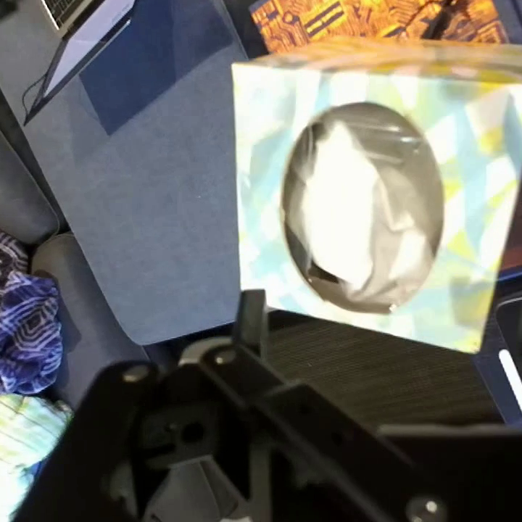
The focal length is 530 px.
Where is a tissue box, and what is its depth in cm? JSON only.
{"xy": [452, 95], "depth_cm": 17.9}
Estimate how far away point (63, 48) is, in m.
0.893
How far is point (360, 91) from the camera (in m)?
0.188
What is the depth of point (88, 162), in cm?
100.6
